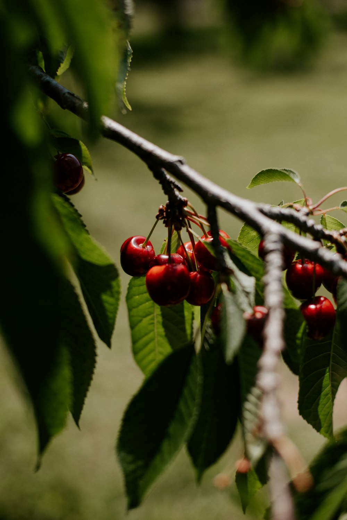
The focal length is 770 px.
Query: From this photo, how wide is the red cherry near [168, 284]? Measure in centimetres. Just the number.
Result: 2.3
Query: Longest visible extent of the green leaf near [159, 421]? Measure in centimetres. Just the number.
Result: 7.6
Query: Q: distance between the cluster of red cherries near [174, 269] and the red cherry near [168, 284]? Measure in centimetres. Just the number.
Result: 1.1
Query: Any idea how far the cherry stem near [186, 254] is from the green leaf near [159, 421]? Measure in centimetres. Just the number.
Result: 12.2
